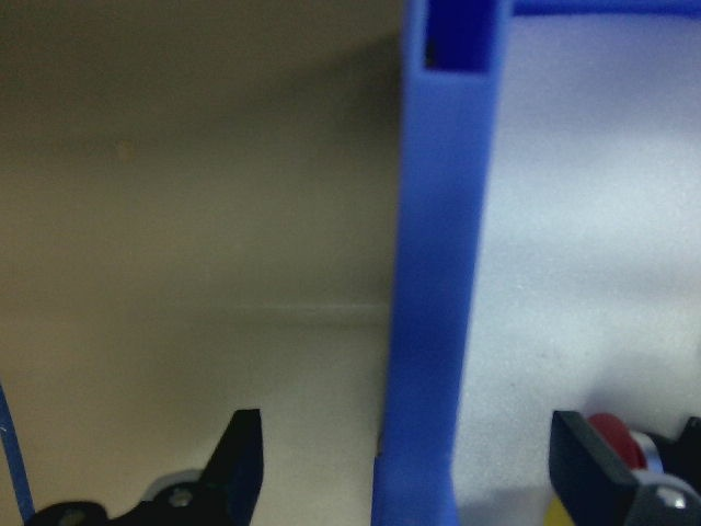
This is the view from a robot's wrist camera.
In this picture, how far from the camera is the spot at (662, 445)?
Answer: Roughly 221 millimeters
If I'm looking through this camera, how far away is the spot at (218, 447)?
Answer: Roughly 123 millimeters
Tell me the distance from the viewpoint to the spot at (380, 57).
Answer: Roughly 189 millimeters
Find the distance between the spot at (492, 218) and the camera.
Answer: Roughly 199 millimeters
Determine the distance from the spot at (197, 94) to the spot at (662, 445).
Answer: Roughly 246 millimeters
